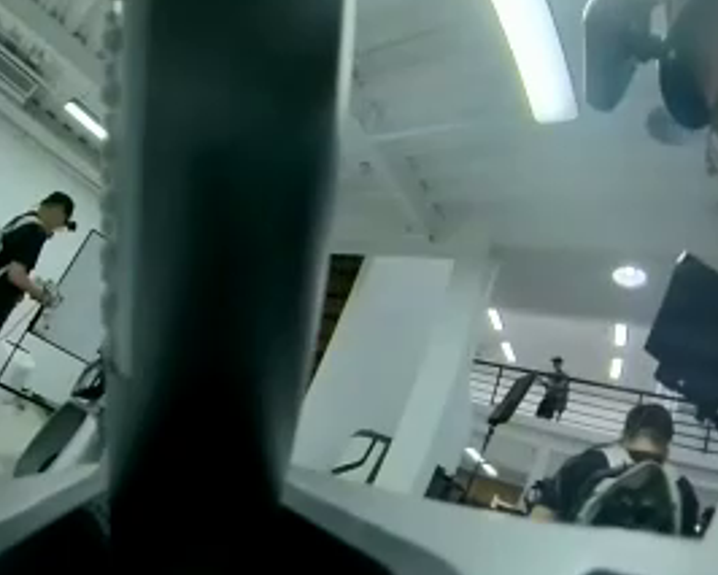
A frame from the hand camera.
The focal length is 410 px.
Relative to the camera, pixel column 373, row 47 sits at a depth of 198 cm.
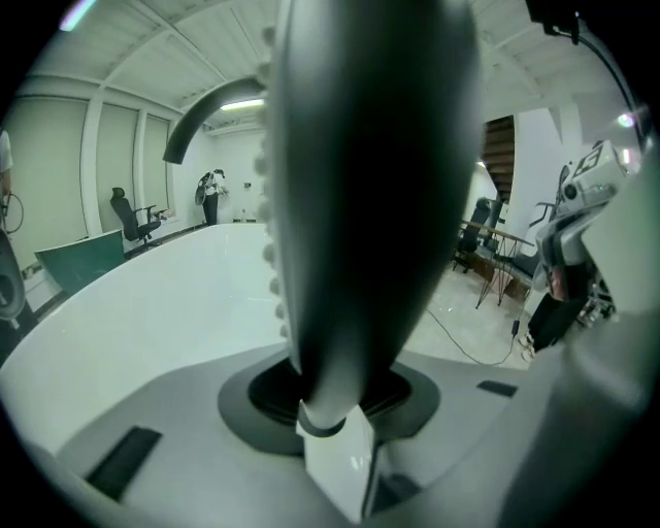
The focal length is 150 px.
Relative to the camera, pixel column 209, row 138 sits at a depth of 278 cm.
